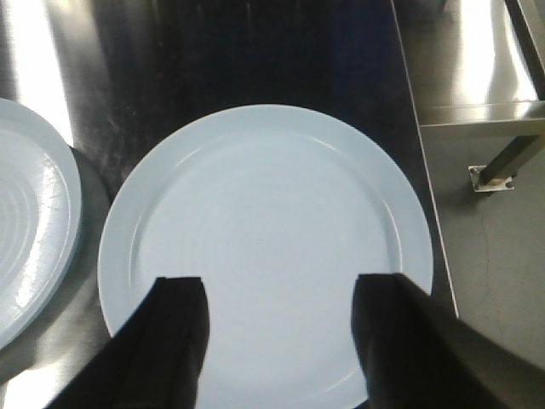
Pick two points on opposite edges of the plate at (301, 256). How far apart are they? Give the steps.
Actual size ≈ 18.6 cm
Endpoints: (99, 256), (431, 256)
Size in the image = 431 − 99 = 332 px
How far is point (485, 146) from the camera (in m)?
1.178
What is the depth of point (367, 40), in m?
0.317
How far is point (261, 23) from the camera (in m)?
0.328
